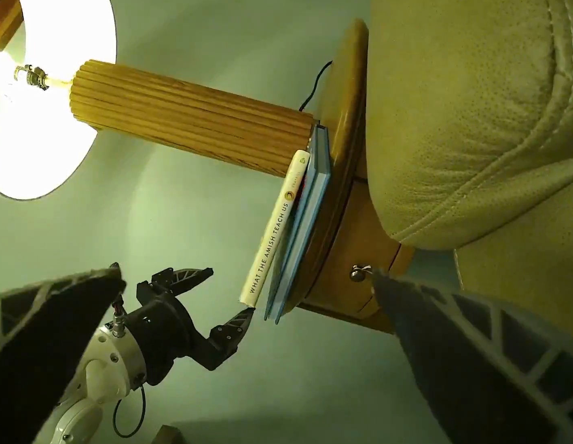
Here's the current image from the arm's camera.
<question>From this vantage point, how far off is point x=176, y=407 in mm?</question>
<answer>853 millimeters</answer>
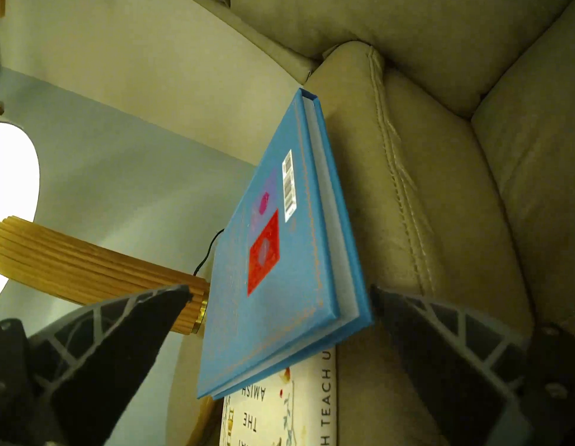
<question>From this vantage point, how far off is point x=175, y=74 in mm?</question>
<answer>1017 millimeters</answer>
